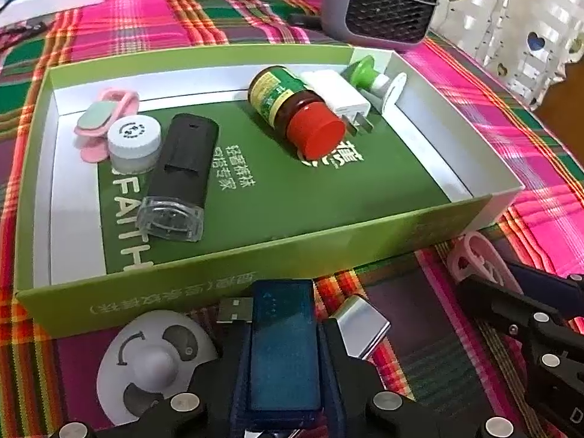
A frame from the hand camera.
### To slide the green box near x=174, y=284 toward the centre of the photo, which side of it should I push, left or right?
A) left B) right
A

### In which direction, right or left, would the black case near x=182, y=176 travel across the frame if it were brought toward the middle?
A) right B) left
A

